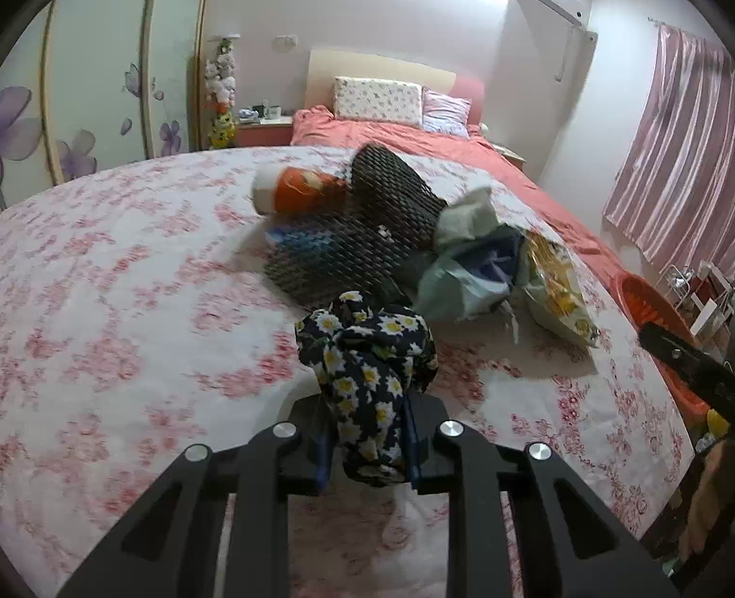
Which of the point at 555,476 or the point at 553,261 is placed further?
the point at 553,261

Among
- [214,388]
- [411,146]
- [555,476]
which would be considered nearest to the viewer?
[555,476]

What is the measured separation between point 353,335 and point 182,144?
2247 millimetres

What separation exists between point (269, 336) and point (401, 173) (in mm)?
152

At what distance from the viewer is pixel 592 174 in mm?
1998

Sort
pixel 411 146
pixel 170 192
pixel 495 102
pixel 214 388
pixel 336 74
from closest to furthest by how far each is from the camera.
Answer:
pixel 214 388 → pixel 170 192 → pixel 411 146 → pixel 336 74 → pixel 495 102

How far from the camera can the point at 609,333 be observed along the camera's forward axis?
220 millimetres

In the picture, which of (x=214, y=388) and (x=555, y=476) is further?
(x=214, y=388)

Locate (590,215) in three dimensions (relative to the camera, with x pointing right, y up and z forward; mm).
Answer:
(2125, 806, 2116)

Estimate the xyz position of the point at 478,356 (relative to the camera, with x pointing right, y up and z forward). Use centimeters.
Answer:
(7.0, -3.6, 17.4)

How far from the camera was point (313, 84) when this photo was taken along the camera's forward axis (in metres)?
1.69

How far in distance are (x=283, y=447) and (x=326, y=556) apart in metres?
0.07

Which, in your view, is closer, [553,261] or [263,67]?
[553,261]

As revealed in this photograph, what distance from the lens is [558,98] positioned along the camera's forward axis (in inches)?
78.13

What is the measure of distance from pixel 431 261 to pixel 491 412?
0.10m

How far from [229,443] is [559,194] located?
3.35 metres

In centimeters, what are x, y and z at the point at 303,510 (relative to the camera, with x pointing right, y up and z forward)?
(-2.8, -9.0, 9.9)

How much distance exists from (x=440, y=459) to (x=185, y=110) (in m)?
2.34

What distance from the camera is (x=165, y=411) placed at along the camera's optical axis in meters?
0.12

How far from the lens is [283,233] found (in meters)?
0.19

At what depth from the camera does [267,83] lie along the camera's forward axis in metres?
1.67

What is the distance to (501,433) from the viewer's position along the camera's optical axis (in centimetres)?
14.1

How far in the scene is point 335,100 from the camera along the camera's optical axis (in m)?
1.69
